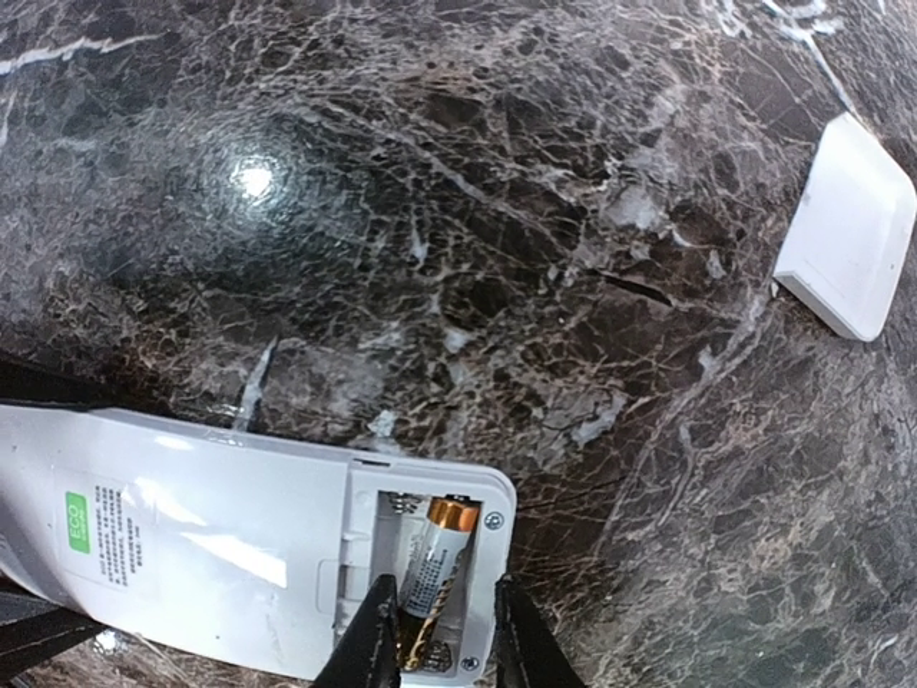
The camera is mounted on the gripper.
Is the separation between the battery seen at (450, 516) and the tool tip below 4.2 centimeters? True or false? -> True.
